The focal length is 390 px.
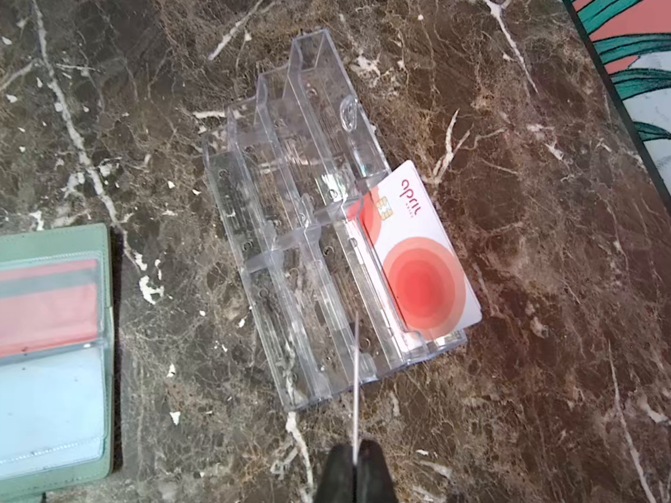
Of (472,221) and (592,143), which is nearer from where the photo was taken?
(472,221)

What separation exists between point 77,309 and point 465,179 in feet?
1.031

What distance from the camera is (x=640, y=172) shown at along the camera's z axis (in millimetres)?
361

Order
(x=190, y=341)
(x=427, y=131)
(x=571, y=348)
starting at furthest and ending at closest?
1. (x=427, y=131)
2. (x=571, y=348)
3. (x=190, y=341)

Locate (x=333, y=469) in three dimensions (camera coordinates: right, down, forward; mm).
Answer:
(0, 42, 82)

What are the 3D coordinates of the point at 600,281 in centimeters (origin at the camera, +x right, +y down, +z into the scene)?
(22.7, 2.4, 32.7)

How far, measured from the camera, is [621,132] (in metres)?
0.372

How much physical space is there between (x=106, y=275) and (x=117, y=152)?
0.096 meters

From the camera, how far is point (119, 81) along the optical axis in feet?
1.100

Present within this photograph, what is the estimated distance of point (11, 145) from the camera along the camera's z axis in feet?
1.023

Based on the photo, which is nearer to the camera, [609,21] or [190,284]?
[190,284]

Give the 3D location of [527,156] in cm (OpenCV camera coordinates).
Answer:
(17.9, -8.2, 35.4)

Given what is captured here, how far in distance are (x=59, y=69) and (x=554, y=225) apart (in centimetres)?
44.1

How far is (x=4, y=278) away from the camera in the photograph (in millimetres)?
278

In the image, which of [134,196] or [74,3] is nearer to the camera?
[134,196]

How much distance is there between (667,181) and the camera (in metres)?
0.385

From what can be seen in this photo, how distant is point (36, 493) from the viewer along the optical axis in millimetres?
247

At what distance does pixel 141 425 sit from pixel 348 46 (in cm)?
33.9

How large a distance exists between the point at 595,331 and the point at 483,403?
0.375 feet

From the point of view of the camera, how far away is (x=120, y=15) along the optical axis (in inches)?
13.90

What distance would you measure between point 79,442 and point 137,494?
48 mm

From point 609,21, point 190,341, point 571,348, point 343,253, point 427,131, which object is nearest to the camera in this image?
point 343,253

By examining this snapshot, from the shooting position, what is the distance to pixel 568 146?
0.361 metres
